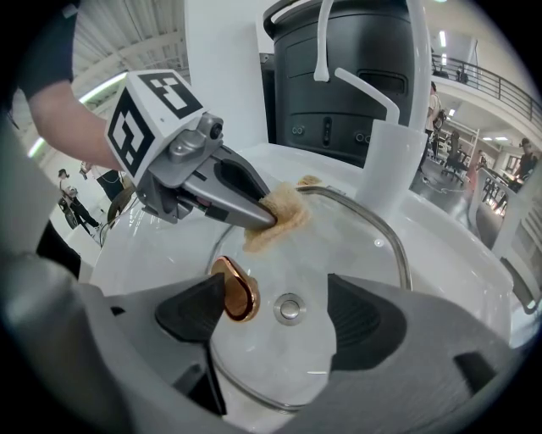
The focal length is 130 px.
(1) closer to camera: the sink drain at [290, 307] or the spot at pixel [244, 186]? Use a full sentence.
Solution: In the depth comparison of the sink drain at [290, 307] and the spot at pixel [244, 186], the closer one is the spot at pixel [244, 186].
